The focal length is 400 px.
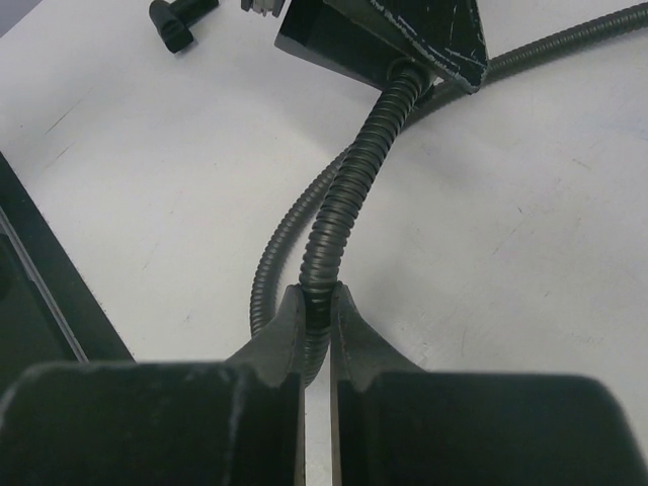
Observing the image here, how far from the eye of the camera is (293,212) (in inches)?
9.93

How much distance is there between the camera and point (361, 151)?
144 millimetres

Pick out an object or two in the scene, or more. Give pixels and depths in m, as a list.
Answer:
- T-shaped fitting (174,22): 0.346 m
- hose (349,192): 0.139 m

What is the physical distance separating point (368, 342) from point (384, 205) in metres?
0.163

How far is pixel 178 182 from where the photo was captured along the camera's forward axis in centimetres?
30.0

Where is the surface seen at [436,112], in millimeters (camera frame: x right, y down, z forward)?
(73, -89, 258)

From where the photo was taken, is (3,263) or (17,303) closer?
(17,303)

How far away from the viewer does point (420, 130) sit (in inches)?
10.13

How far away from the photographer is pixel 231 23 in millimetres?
354

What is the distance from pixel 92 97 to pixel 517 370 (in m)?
0.416

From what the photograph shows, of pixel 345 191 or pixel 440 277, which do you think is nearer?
pixel 345 191

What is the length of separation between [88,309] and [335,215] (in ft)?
0.753

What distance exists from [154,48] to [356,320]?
0.381 m

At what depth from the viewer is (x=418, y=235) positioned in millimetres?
231

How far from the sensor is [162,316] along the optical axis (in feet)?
0.851

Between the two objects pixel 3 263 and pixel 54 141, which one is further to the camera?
pixel 54 141

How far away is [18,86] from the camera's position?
0.418 meters

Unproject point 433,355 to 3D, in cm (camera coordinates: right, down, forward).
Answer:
(5.6, 5.6, 20.4)
